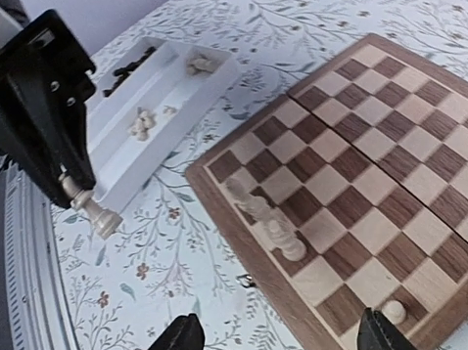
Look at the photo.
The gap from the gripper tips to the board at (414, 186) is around 21 cm.
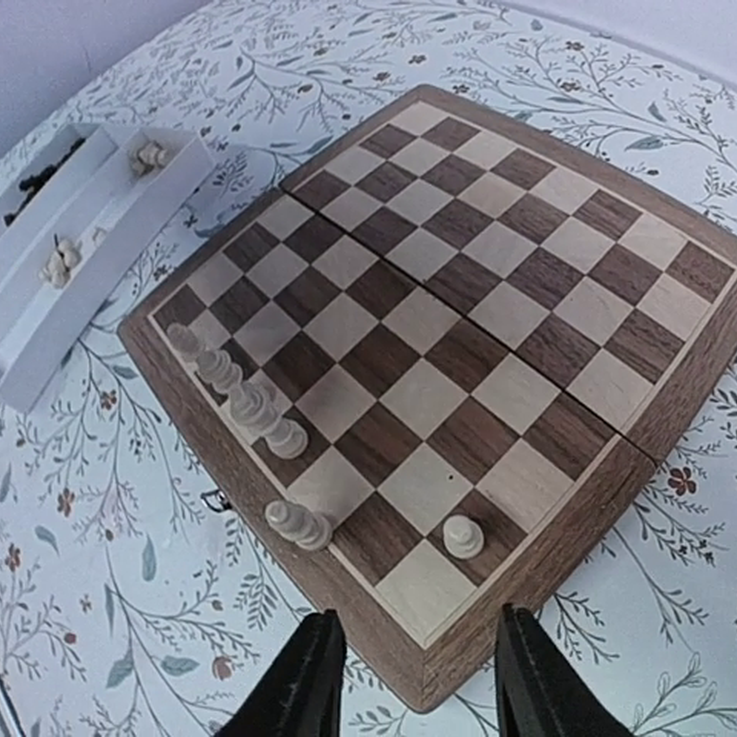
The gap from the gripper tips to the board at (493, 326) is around 18 cm.
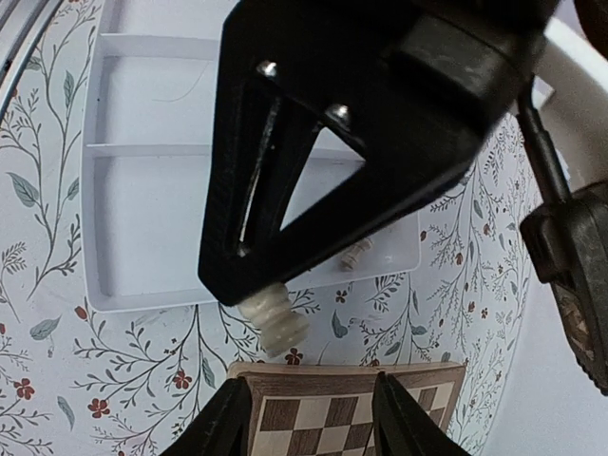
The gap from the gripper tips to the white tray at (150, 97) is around 22 cm.
